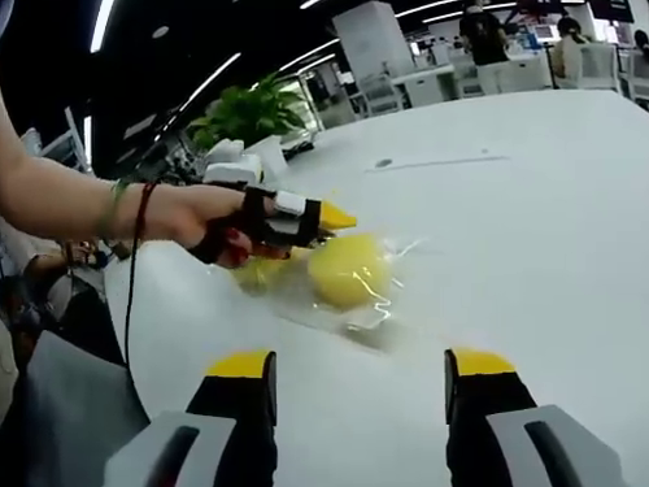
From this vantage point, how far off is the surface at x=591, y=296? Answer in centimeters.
approx. 13.6 cm
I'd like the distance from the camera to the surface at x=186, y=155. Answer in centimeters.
approx. 552.1 cm
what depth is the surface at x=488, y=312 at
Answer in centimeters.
approx. 18.6 cm
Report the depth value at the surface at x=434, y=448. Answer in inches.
approx. 4.9 in
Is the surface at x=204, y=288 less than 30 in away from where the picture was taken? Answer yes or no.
yes
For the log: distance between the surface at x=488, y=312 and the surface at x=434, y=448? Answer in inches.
approx. 4.6 in
